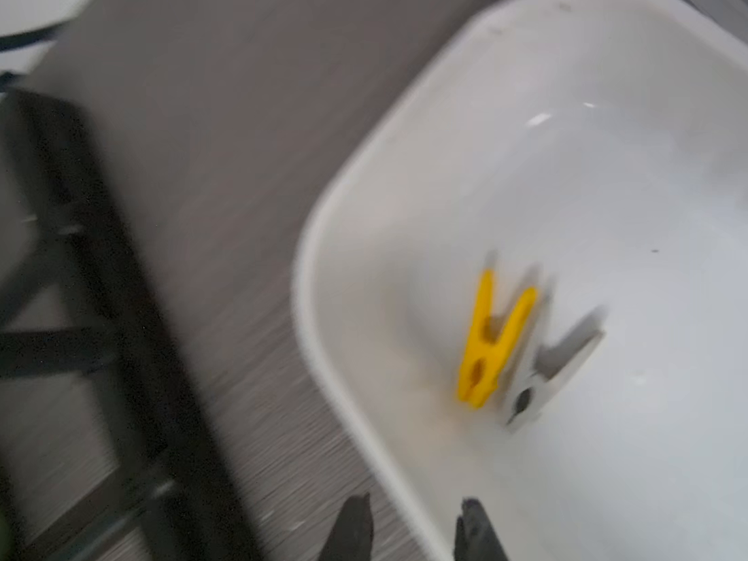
Input: Should the camera pan right to bring the white bin at pixel [717, 285] to the centre of the shot?
Output: yes
Input: Suppose the picture were reflected as in a mirror. Where would the grey clothespin at pixel [562, 382] sit relative to the gripper, left or right?
Output: left
